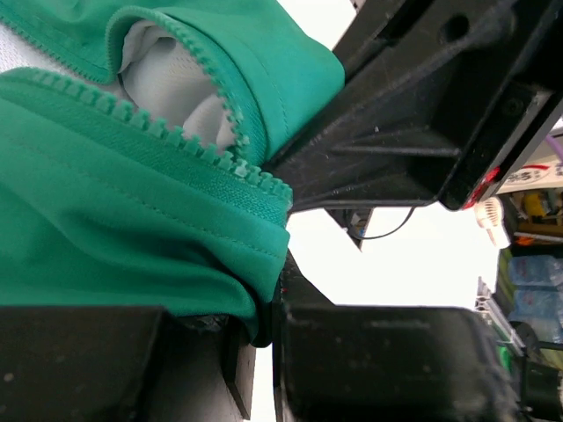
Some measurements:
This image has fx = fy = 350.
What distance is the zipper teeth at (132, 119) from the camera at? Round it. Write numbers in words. Seven centimetres.
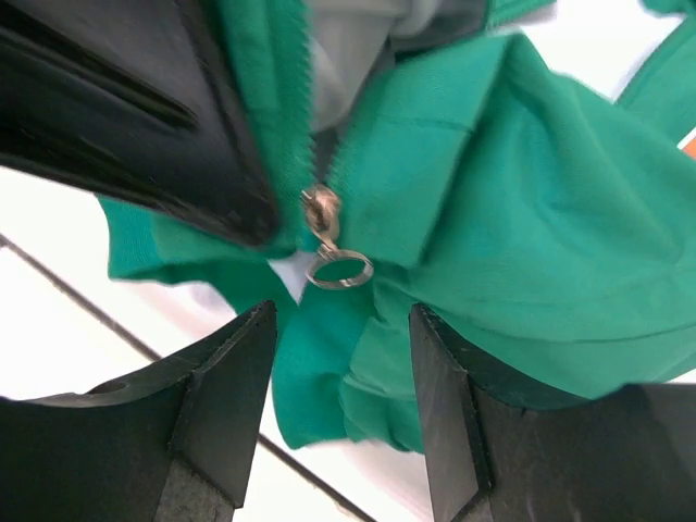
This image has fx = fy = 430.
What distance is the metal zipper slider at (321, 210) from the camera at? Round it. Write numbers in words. Twelve centimetres.
